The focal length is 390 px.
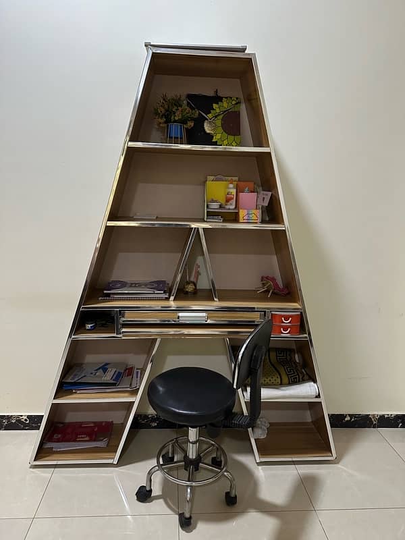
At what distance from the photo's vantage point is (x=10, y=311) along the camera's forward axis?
2172mm

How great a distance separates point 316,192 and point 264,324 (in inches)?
38.0

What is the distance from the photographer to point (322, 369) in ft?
7.73

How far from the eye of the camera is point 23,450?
2.12 metres

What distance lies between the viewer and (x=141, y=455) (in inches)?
83.2

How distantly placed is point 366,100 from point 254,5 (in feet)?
2.50

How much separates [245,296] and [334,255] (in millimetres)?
584

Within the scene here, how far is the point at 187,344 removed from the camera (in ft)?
7.44

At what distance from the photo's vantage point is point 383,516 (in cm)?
178

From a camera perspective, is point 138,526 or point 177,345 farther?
point 177,345

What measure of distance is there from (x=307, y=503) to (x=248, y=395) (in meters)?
0.54

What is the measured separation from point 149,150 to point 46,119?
0.57m

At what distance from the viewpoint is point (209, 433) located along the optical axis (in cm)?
173

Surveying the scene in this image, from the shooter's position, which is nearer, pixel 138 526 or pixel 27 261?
pixel 138 526

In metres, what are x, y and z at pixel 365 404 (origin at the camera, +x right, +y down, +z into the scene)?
(1.01, 0.83, 2.42)

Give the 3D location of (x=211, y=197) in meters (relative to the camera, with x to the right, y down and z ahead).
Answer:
(0.05, -0.37, 2.00)

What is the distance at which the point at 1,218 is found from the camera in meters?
2.09

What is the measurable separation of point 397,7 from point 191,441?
7.81ft

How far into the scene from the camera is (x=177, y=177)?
2.12 metres

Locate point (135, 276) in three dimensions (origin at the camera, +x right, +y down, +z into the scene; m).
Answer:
(-0.38, 0.04, 2.20)
